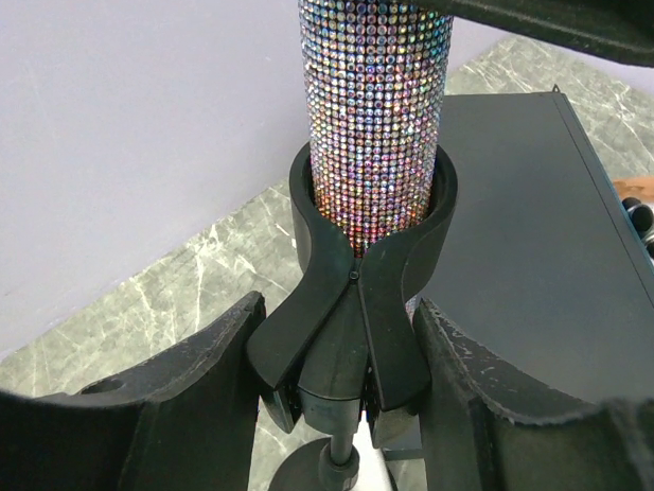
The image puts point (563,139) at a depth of 55 centimeters.
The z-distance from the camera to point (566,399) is 7 centimeters.
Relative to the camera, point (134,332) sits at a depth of 48 centimeters.
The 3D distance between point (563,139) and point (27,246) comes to 59 centimeters.
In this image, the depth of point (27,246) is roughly 42 centimeters.
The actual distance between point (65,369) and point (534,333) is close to 44 centimeters.
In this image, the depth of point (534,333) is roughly 40 centimeters.
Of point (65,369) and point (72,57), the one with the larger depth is point (65,369).
